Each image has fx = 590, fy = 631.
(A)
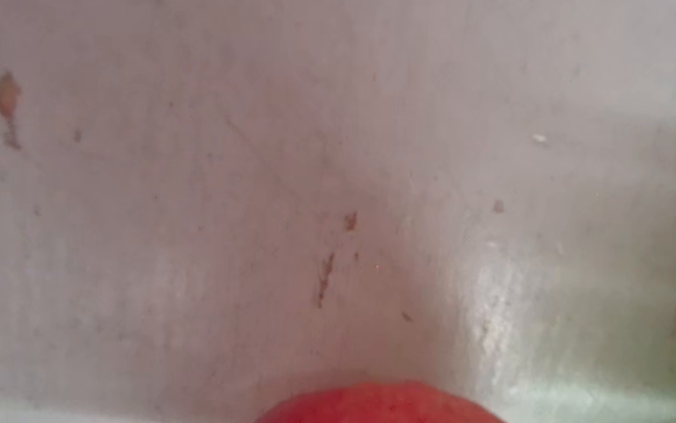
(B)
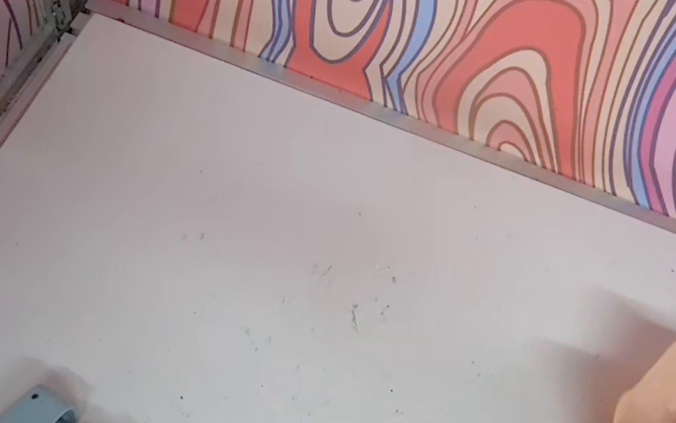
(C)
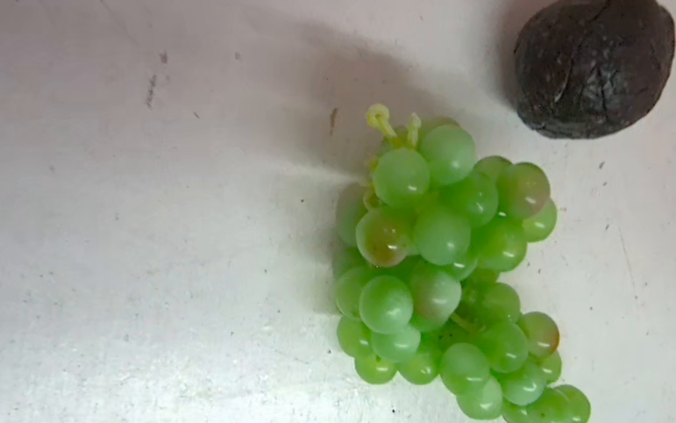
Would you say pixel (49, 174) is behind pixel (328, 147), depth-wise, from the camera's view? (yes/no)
no
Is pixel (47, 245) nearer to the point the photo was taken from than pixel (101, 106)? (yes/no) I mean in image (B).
yes
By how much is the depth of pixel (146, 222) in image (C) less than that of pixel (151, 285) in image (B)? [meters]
0.237 meters
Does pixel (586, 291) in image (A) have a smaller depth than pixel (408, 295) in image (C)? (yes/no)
yes
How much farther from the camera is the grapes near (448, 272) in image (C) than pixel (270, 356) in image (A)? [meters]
0.090 meters
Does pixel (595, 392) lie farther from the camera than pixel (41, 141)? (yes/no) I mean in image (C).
yes
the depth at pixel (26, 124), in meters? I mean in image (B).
0.496 meters
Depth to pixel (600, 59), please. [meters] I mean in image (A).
0.090 meters
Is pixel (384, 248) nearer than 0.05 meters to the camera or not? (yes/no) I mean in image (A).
no
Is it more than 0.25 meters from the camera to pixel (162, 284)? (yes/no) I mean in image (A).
no
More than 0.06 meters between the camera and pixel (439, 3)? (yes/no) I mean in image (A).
yes
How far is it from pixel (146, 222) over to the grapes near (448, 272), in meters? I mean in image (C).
0.108 meters
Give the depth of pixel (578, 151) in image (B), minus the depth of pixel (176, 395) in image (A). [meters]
0.511 meters
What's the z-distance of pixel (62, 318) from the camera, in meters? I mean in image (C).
0.203 meters
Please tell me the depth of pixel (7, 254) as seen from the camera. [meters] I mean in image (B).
0.434 meters
